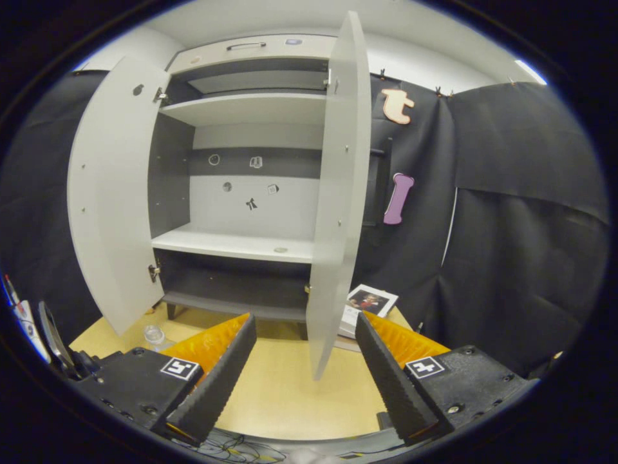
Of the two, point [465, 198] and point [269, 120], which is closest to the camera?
Point [269, 120]
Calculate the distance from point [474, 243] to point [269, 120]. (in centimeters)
~110.9 cm
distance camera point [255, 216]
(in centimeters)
~71.4 cm
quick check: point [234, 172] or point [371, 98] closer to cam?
Point [234, 172]
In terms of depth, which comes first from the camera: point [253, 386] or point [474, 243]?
Point [253, 386]
